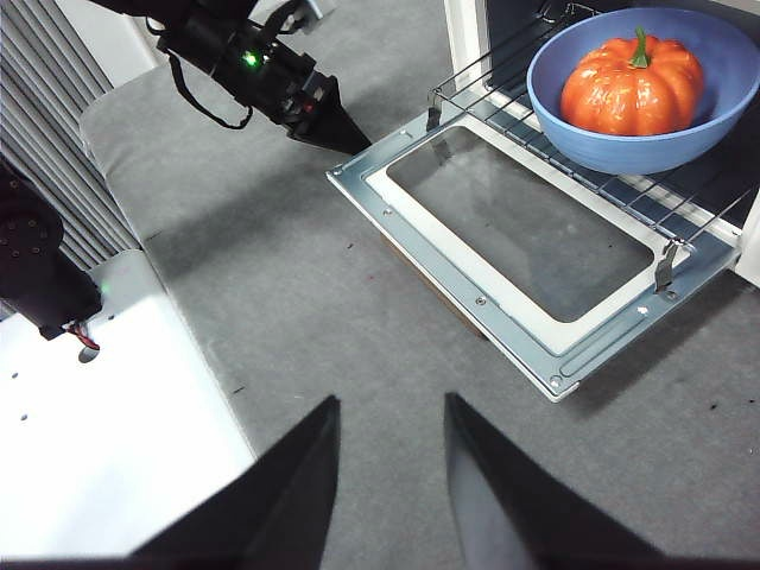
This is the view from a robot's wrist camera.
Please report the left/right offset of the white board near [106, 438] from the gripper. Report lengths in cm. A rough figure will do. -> left: 22 cm
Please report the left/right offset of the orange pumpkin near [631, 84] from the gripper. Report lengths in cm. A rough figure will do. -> right: 14 cm
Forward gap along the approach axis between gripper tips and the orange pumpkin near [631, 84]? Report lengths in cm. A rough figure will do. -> 24 cm
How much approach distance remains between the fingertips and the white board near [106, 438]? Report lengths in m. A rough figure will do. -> 0.24 m
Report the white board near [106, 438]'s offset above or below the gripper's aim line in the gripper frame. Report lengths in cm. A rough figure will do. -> down: 19 cm
